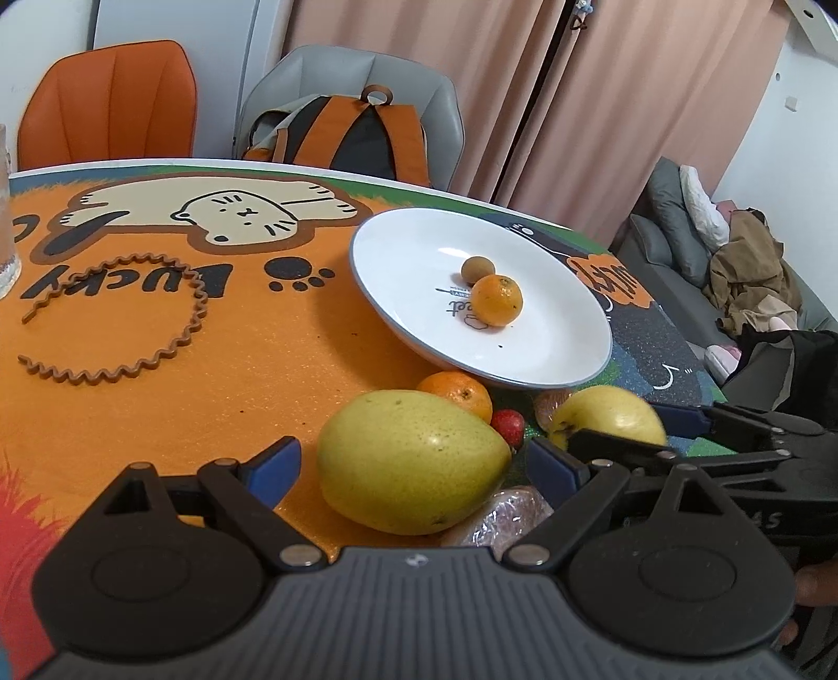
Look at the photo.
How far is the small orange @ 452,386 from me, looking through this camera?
approx. 19 cm
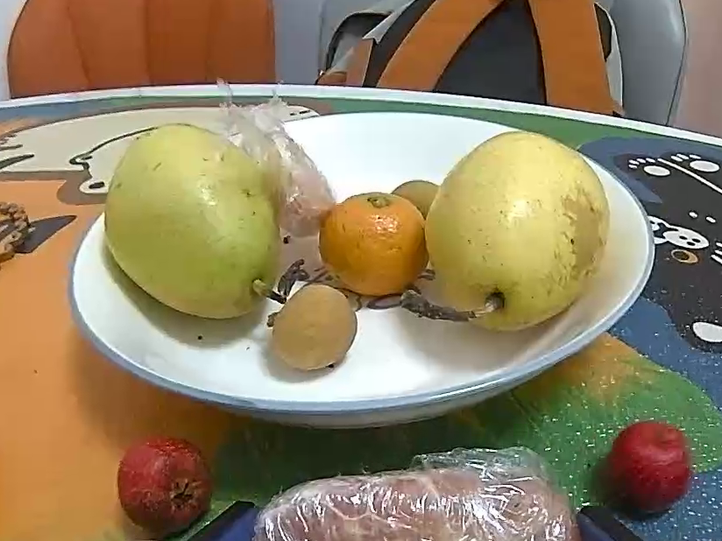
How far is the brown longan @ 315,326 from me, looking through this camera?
approx. 20 cm
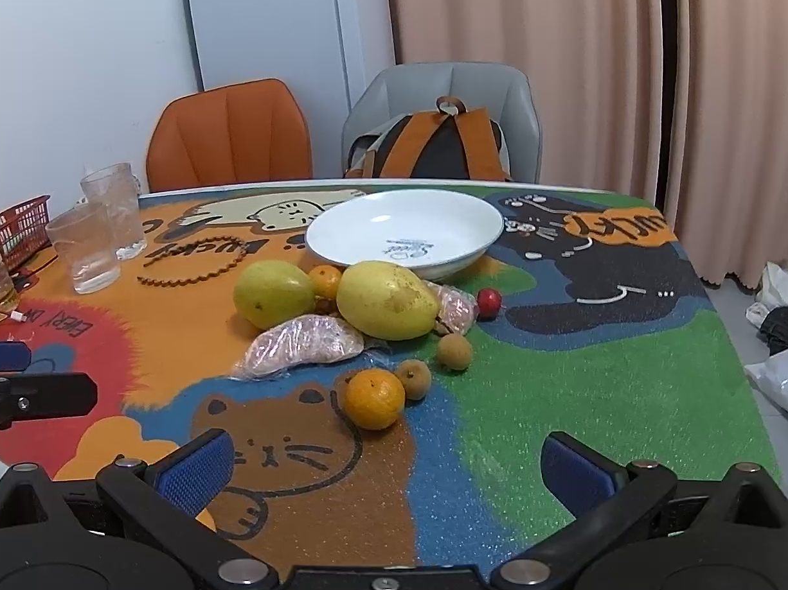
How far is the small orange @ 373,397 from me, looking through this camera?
approx. 30 cm
